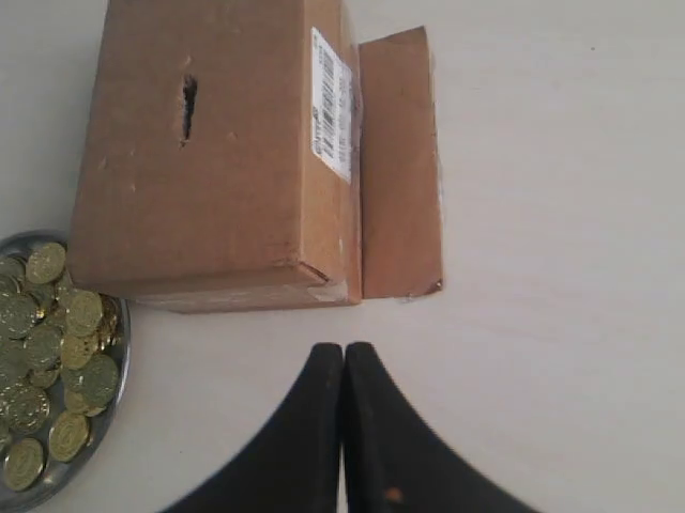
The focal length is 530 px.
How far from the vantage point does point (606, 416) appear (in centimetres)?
27.3

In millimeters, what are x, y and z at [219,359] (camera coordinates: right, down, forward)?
(-79, 82, 348)

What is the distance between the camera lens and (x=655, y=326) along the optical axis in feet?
0.915

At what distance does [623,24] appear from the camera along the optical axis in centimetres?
33.7

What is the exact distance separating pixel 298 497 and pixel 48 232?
0.414m

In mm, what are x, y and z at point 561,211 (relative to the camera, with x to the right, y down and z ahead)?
(130, -14, 312)

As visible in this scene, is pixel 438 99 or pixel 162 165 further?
pixel 438 99

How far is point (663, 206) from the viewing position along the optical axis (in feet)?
0.972

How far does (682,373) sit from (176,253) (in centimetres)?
26.0

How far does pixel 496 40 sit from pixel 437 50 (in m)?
0.039

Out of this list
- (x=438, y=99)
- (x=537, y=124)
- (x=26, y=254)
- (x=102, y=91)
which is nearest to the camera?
(x=102, y=91)

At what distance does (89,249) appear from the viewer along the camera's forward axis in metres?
0.274

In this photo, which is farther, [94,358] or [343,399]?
[94,358]

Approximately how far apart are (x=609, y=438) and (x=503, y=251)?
4.35 inches

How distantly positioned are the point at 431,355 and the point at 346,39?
0.653 ft

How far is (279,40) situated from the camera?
27.8 cm

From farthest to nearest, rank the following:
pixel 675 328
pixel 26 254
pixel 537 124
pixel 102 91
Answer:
pixel 26 254
pixel 537 124
pixel 102 91
pixel 675 328

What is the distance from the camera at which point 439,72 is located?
36.6 cm

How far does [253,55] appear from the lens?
280 millimetres

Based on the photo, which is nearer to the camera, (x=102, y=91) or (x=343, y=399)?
(x=343, y=399)

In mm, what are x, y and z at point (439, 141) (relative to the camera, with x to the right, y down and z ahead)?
(65, -62, 349)

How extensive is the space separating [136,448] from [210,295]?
0.136 metres

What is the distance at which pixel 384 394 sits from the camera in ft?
0.301
